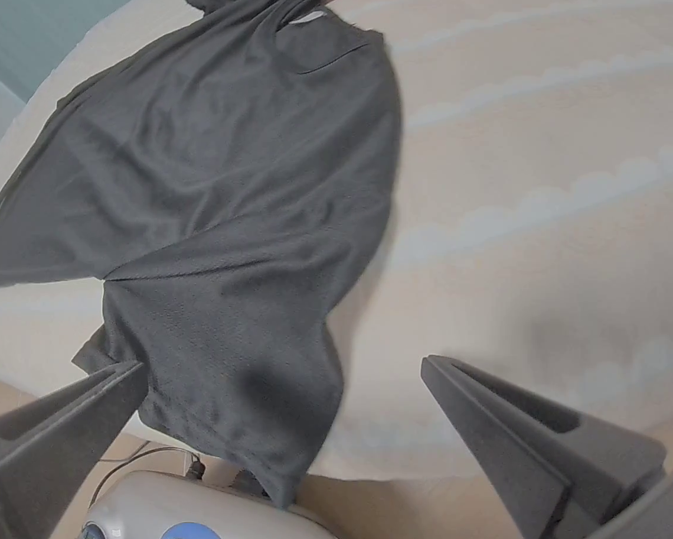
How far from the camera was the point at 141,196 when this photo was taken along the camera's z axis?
192 millimetres

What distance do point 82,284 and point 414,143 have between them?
244 mm

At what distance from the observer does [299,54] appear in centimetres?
21.2

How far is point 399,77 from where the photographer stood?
0.179 metres

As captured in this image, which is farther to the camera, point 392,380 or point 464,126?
point 464,126

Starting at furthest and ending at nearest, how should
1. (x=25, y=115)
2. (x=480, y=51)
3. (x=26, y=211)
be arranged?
(x=25, y=115) > (x=26, y=211) > (x=480, y=51)

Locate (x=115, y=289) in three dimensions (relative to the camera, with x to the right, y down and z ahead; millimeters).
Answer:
(-132, 17, 156)

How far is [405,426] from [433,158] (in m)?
0.123

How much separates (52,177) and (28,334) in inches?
8.43

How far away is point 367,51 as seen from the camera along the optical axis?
18.8cm

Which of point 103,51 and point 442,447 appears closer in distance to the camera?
point 442,447

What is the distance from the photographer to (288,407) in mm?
121

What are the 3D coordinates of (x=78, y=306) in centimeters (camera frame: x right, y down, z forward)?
(-18.3, 3.5, 17.4)

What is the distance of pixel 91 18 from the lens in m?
1.006

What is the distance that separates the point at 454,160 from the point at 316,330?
0.348ft

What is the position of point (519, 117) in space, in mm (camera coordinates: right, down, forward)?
(104, -77, 145)

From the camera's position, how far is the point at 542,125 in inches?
5.51

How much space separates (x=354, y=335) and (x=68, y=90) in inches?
32.56

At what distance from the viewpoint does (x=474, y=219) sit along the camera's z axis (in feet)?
0.441

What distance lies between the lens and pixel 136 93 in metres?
0.270

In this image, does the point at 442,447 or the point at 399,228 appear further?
the point at 399,228

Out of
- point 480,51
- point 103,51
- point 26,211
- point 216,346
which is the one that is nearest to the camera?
point 216,346

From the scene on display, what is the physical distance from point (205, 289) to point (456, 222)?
0.124m
